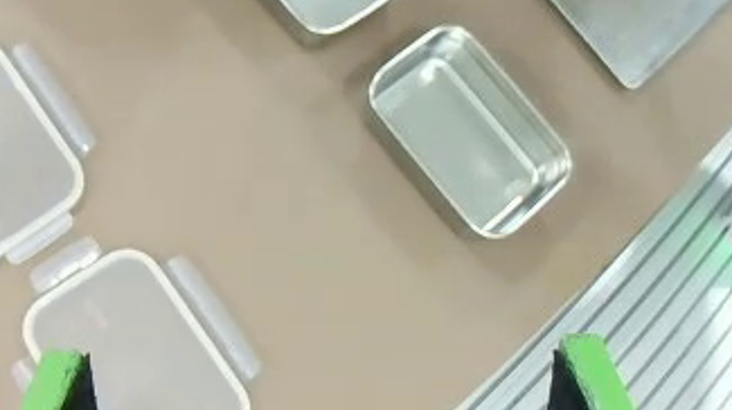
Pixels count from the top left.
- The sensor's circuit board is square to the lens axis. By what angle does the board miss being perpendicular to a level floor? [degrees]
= 70
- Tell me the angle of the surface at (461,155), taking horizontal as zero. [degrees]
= 1
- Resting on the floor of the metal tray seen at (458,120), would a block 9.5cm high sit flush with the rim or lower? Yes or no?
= no
